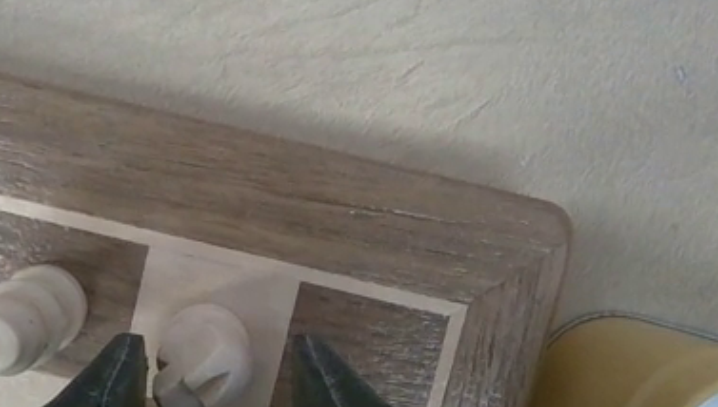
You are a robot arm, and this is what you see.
Q: What's the depth of the board at <164, 149> in this frame?
A: 16.0 cm, roughly.
Q: I'd like the distance from the camera to the light pawn at <23, 318>.
A: I'd estimate 12.0 cm.
Q: Distance between the board at <164, 149> and the light pawn at <23, 318> please
A: ~5.0 cm
Q: Can you see whether the spot at <164, 261> or the spot at <661, 156> is farther from the camera?
A: The spot at <661, 156> is deeper.
Q: Depth reading at the spot at <692, 255>?
A: Around 20.4 cm.
Q: Please verify whether the lens is less than 20 cm from the spot at <467, 390>. True or false?
A: True.
